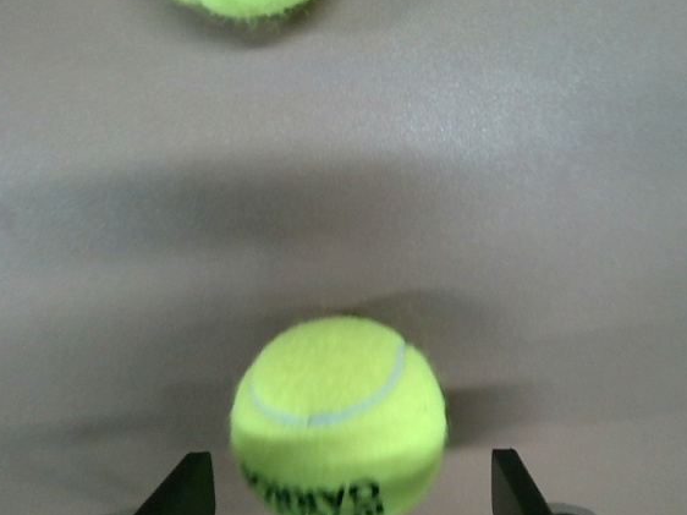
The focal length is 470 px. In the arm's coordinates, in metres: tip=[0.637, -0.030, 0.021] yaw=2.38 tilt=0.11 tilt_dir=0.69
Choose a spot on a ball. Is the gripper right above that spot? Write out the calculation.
Ball: pixel (339, 415)
Where the gripper would land: (353, 461)
Gap right in the image ≈ -0.001 m
Gap up in the image ≈ 0.034 m
Image right, in the arm's axes = (cos(yaw), sin(yaw)) = (cos(2.38), sin(2.38)) = (-0.724, 0.690)
Image up, in the arm's axes = (-sin(yaw), cos(yaw)) = (-0.690, -0.724)
Move = gap right × image right + gap up × image up = -0.001 × (-0.724, 0.690) + 0.034 × (-0.690, -0.724) = (-0.023, -0.025) m
Target = tip + move = (0.637, -0.030) + (-0.023, -0.025) = (0.614, -0.055) m
Distance to move = √((-0.023)² + (-0.025)²) = 0.034 m
Lined up (within 0.02 m)? 0.034 ≥ 0.02, so no
